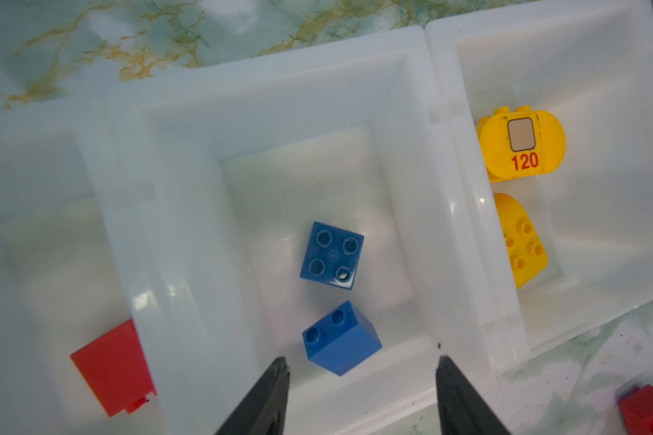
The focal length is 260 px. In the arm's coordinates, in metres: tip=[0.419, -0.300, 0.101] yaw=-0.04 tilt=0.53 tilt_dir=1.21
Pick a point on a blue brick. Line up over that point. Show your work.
Blue brick: at (341, 341)
Spot straight below the gripper: (341, 323)
Offset right in the picture ~ -0.001 m
Offset up in the picture ~ -0.009 m
Picture right, in the arm's axes = (cos(yaw), sin(yaw)) = (cos(-0.04), sin(-0.04)) = (0.999, -0.040)
Picture up, in the arm's axes = (-sin(yaw), cos(yaw)) = (0.040, 0.999)
Move = offset right * picture right + offset up * picture up = -0.001 * (0.999, -0.040) + (-0.009) * (0.040, 0.999) = (-0.001, -0.009) m
Goal = tip + move = (0.419, -0.300) + (-0.001, -0.009) = (0.418, -0.309) m
Distance to move = sqrt((-0.001)**2 + (-0.009)**2) = 0.009 m
Lined up to begin with (within 0.02 m)? 0.009 < 0.02, so yes
